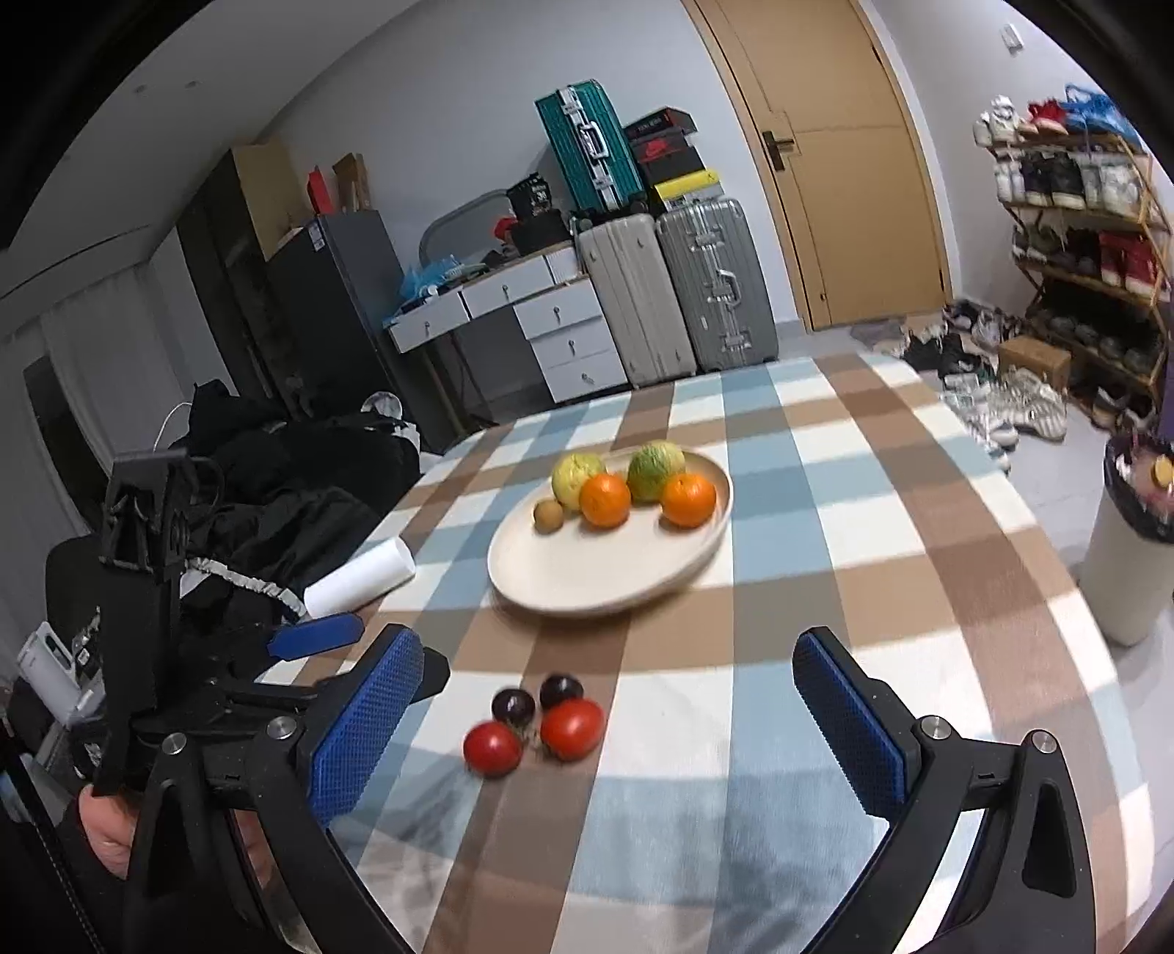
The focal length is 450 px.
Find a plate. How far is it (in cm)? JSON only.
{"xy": [577, 571], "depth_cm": 33.4}
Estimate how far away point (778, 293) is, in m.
1.979
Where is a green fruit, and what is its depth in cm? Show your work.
Position in the image: (658, 459)
Endpoints: (632, 494), (674, 445)
Apparent size = sqrt((674 - 632)**2 + (494 - 445)**2) = 65 px
Physical size ~ 5.2 cm
Depth = focal length * physical size / apparent size = 450 * 5.2 / 65 = 36.0 cm
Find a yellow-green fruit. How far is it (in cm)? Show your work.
Position in the image: (577, 468)
Endpoints: (558, 501), (590, 453)
Apparent size = sqrt((590 - 558)**2 + (501 - 453)**2) = 58 px
Physical size ~ 4.9 cm
Depth = focal length * physical size / apparent size = 450 * 4.9 / 58 = 38.0 cm
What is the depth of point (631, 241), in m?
1.513
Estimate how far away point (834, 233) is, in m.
1.729
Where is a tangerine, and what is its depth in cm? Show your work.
Position in the image: (605, 498)
Endpoints: (605, 472), (605, 528)
Apparent size = 528 - 472 = 56 px
Physical size ~ 4.3 cm
Depth = focal length * physical size / apparent size = 450 * 4.3 / 56 = 34.6 cm
